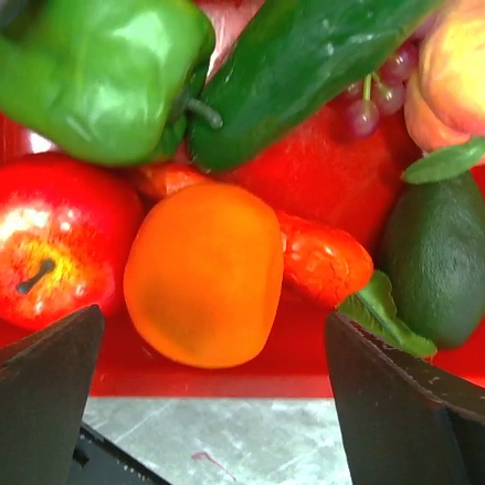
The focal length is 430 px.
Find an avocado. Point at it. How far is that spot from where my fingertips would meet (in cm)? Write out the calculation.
Where the fingertips would meet: pixel (212, 319), depth ≈ 14.9 cm
Avocado: pixel (441, 260), depth ≈ 21.1 cm
Ahead = object depth − fingertip depth = 21.1 − 14.9 = 6.2 cm
Right of the fingertips ≈ 11.0 cm
Down from the fingertips ≈ -2.2 cm
Total distance = √(ahead² + right² + down²) = √(6.2² + 11.0² + (-2.2)²) = 12.8 cm
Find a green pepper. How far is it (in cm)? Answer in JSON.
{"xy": [93, 72], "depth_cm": 14.5}
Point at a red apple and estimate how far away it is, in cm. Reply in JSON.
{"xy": [43, 254], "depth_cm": 16.3}
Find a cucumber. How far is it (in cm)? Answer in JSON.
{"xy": [297, 61], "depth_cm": 16.0}
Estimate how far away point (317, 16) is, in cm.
15.2
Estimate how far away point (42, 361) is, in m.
0.10
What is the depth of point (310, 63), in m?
0.16
